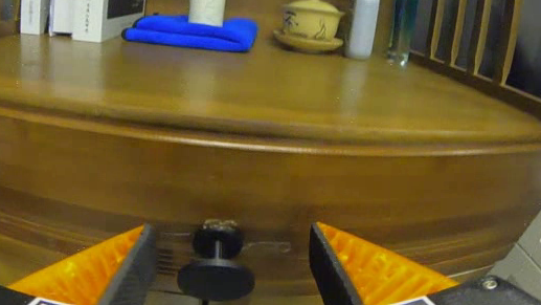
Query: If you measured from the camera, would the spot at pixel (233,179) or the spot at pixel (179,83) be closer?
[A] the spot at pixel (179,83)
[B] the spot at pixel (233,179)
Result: [B]
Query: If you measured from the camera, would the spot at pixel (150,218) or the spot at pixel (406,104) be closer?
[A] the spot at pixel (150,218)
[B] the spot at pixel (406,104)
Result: [A]
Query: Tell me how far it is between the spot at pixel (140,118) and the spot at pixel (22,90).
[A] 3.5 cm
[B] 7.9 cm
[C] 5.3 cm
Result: [B]
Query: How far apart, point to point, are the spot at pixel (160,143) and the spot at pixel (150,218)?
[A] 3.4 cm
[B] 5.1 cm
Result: [B]
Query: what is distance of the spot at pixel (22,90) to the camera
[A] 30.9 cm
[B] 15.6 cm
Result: [B]
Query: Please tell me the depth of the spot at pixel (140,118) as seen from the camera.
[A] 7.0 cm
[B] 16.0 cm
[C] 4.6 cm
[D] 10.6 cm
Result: [B]
